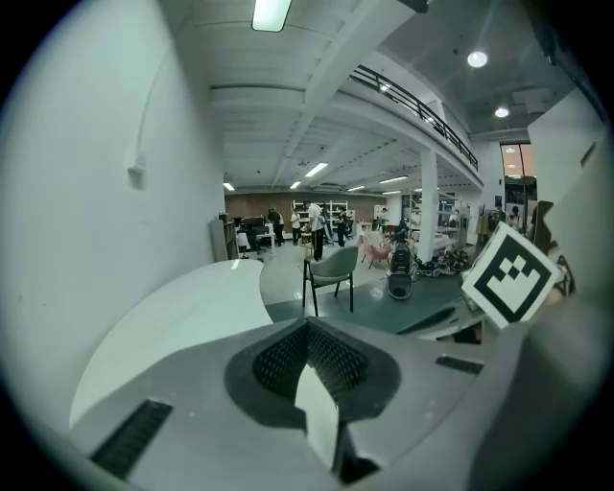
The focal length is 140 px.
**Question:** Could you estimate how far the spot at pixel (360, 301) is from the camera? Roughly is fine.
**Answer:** Somewhere near 6ft.

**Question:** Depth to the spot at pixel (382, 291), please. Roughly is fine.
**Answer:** Maybe 6ft.

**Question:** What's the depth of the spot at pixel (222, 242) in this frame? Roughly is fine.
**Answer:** That's 5ft.

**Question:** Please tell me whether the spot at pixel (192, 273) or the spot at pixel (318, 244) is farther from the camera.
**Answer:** Looks like the spot at pixel (318, 244).

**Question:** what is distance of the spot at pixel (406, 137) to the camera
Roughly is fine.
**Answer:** Somewhere near 6ft.

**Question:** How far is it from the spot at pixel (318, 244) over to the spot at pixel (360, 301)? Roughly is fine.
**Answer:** ~7ft

